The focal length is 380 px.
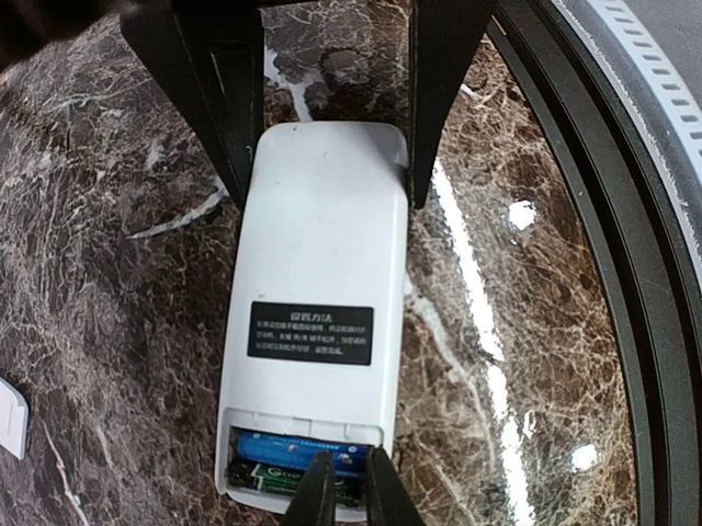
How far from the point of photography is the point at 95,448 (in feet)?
0.39

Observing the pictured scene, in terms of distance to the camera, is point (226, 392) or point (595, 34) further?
point (595, 34)

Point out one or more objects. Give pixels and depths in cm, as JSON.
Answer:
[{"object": "remote", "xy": [318, 318], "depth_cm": 10.7}]

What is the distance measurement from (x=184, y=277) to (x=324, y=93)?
9.6 cm

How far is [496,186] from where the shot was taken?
135mm

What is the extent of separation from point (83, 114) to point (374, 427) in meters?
0.21

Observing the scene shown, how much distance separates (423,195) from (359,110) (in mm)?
56

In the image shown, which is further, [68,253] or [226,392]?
[68,253]

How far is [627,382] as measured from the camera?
0.366 ft

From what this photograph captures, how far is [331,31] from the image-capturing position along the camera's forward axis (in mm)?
162

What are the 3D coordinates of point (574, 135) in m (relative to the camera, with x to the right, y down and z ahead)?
(0.103, -0.057, 0.139)

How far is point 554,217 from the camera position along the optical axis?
130 mm

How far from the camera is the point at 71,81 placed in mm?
173

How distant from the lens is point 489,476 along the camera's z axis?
0.11 metres

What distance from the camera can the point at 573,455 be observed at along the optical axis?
4.22 inches

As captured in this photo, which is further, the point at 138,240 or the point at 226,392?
the point at 138,240

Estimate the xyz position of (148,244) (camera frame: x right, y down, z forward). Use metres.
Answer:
(-0.078, -0.008, 0.139)

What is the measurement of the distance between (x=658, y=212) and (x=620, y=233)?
0.098 ft
